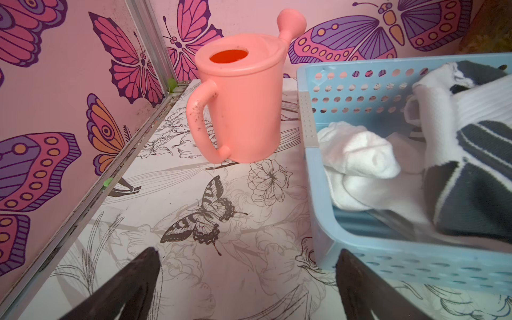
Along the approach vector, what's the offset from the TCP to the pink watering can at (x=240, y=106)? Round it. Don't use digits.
Twelve centimetres
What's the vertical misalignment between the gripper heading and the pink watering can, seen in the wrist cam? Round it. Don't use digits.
Five centimetres up
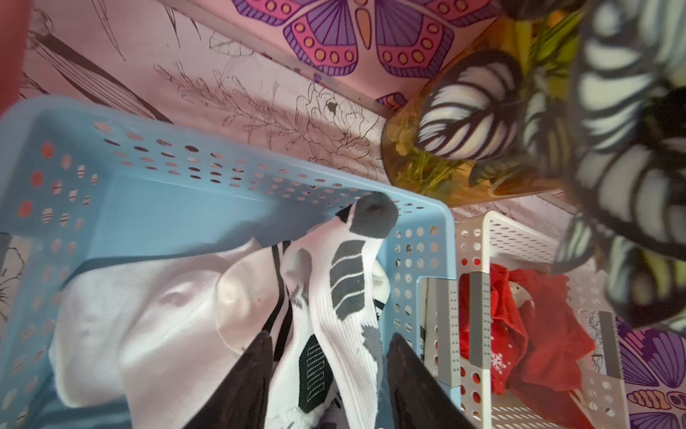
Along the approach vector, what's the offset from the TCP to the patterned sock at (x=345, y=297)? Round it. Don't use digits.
Seven centimetres
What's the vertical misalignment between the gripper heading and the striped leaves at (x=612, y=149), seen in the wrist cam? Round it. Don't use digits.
Seven centimetres up
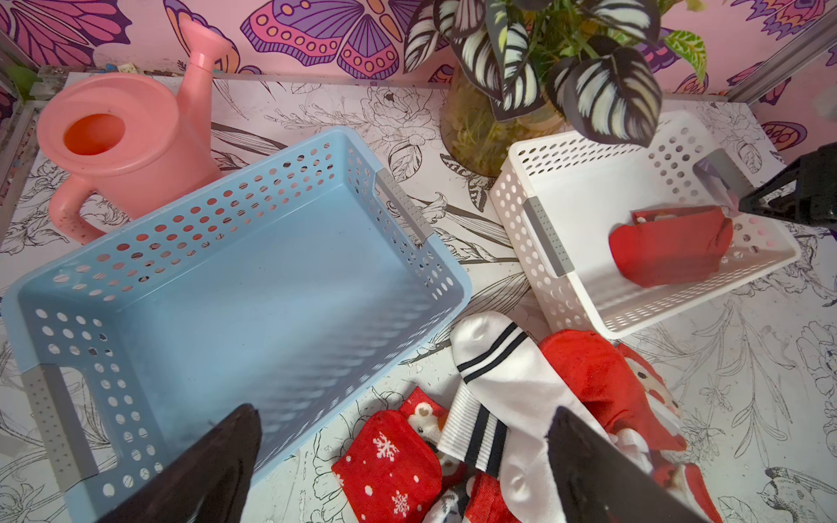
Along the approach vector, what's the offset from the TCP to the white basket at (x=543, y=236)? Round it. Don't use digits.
Twenty-one centimetres
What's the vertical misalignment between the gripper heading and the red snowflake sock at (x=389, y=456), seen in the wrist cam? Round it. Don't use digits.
Seventeen centimetres down
